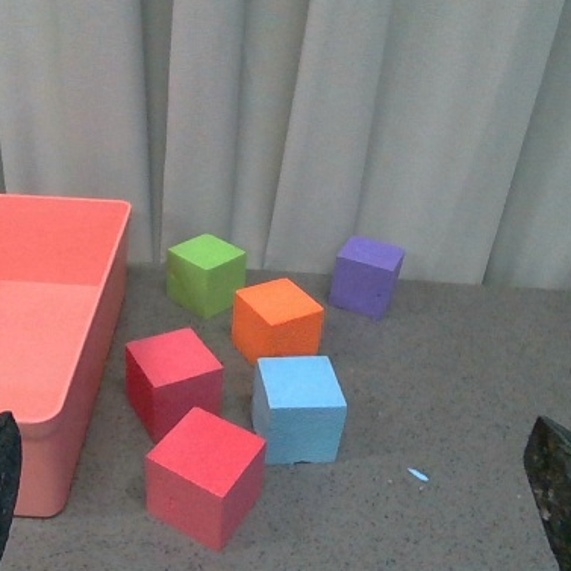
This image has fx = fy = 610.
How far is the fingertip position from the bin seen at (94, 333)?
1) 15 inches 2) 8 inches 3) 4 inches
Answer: 1
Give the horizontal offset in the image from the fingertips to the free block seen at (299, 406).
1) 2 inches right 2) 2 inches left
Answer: 1
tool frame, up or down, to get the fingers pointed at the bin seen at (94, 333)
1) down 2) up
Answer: 1
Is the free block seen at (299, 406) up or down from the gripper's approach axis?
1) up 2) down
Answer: 2
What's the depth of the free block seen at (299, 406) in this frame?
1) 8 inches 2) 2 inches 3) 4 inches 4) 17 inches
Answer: 4
